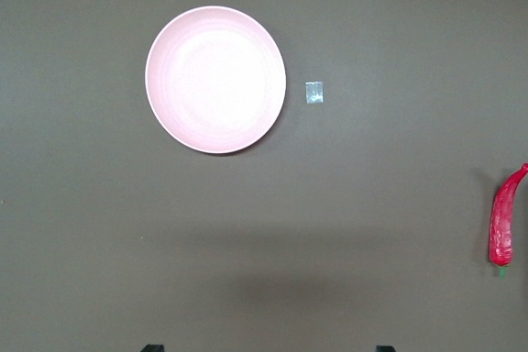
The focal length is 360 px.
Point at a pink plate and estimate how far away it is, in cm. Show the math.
Position in the image: (215, 78)
Opposite edges: (146, 80), (285, 80)
Size in the image = 285 - 146 = 139 px
True size ≈ 19.7 cm
Distance = focal length × true size / size in the image = 360 × 19.7 / 139 = 51.0 cm
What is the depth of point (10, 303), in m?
0.577
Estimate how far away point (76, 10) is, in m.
0.500
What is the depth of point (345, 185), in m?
0.540
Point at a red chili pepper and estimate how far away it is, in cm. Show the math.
Position in the image: (501, 220)
Opposite edges: (496, 264), (513, 174)
Size in the image = √((513 - 496)² + (264 - 174)²) = 92 px
True size ≈ 13.8 cm
Distance = focal length × true size / size in the image = 360 × 13.8 / 92 = 54.0 cm
